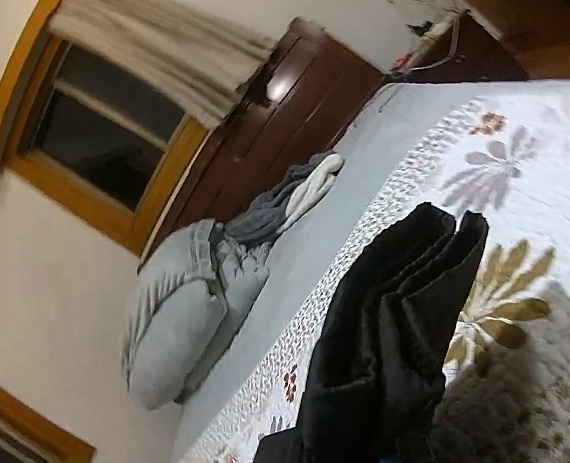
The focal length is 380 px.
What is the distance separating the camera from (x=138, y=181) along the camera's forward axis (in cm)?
244.6

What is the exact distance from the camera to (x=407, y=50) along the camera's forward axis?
1843mm

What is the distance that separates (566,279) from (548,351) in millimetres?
62

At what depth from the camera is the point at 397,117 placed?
1.158 meters

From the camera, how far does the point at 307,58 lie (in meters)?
1.910

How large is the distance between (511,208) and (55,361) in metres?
2.502

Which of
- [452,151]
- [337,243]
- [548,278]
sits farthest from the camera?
[337,243]

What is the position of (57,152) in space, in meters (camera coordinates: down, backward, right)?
(-0.674, -2.419, -1.729)

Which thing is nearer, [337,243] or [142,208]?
[337,243]

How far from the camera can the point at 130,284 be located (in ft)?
8.083

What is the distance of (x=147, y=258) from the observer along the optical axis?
7.950ft

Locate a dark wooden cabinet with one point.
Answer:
(269, 116)

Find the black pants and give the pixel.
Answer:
[391,330]

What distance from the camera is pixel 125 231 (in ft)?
8.083

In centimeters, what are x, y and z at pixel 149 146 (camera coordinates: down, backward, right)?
(-59.1, -234.5, -90.8)

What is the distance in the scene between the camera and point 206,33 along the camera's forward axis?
1.867 meters

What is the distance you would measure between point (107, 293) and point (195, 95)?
4.710 feet

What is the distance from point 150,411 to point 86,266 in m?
1.066

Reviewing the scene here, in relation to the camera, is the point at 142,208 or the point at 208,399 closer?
the point at 208,399
